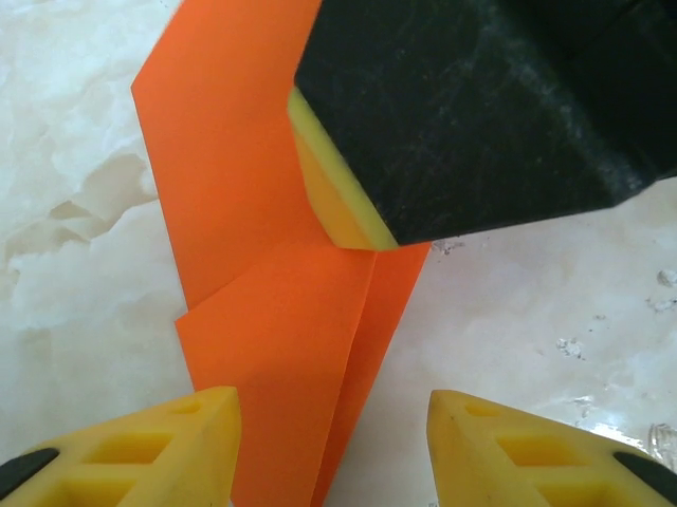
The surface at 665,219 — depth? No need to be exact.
approx. 15 cm
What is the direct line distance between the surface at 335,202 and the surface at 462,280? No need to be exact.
approx. 9 cm
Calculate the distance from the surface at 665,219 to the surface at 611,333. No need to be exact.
approx. 5 cm
